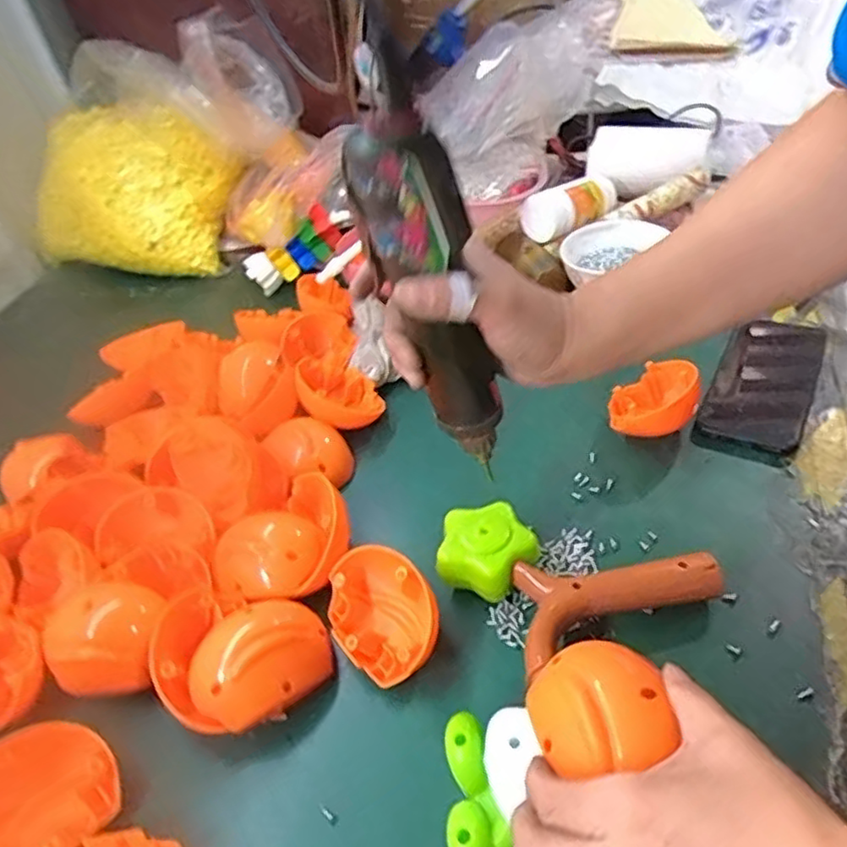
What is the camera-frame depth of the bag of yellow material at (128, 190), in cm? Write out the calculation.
Opposite edges: (38, 187), (236, 187)
Physical span across the line of sight ≈ 24.7 cm
Apparent span = 236 − 38 = 198 px
Focal length ≈ 670 px
Depth = focal length × physical span ÷ apparent span = 670 × 24.7 ÷ 198 = 83.6 cm
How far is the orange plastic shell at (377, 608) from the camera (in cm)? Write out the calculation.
Opposite edges: (383, 545), (383, 689)
Physical span across the line of sight ≈ 9.4 cm
Apparent span = 689 − 545 = 144 px
Depth = focal length × physical span ÷ apparent span = 670 × 9.4 ÷ 144 = 43.7 cm
